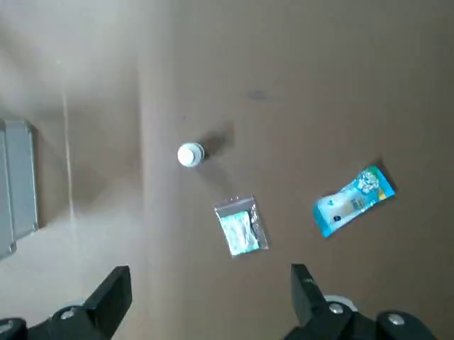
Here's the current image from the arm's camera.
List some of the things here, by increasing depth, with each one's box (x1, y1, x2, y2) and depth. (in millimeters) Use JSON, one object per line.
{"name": "white bottle", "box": [177, 142, 205, 167], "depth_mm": 498}
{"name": "blue snack packet", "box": [313, 166, 395, 237], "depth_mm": 589}
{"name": "clear plastic packet", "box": [214, 195, 268, 257], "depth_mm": 604}

